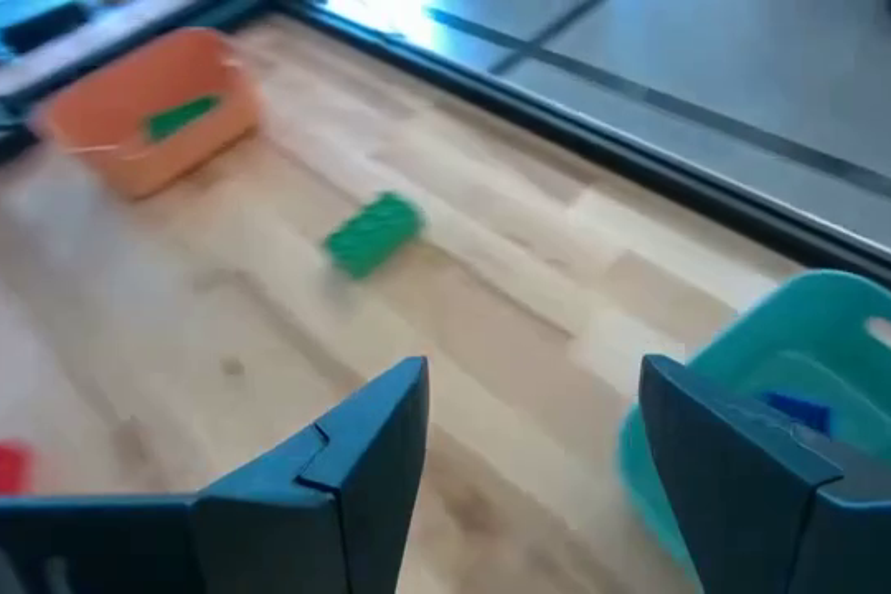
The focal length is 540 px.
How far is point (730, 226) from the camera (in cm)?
35.1
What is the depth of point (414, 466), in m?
0.092
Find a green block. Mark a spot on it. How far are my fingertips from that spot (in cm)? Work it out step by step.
Where the fingertips would meet: pixel (550, 385), depth ~ 10.9 cm
Green block: pixel (180, 114), depth ~ 45.9 cm
Ahead = object depth - fingertip depth = 45.9 - 10.9 = 35.0 cm
Right of the fingertips ~ -28.3 cm
Down from the fingertips ~ -17.2 cm
Total distance = sqrt(ahead**2 + right**2 + down**2) = sqrt(35.0**2 + (-28.3)**2 + (-17.2)**2) = 48.2 cm
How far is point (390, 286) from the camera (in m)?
0.356
